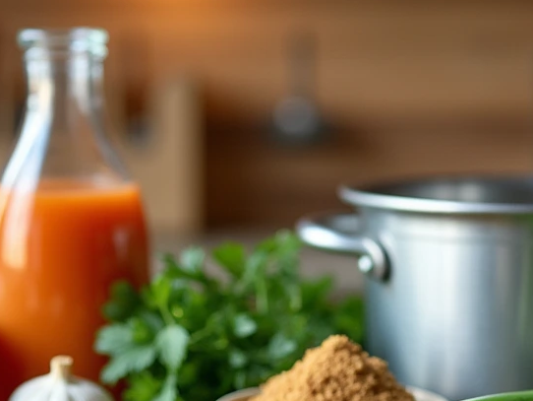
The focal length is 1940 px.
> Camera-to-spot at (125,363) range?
41.2 in
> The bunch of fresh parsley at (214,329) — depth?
41.6 in
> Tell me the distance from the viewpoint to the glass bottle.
43.3 in
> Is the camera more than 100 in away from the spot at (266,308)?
no
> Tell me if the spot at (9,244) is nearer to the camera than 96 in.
yes
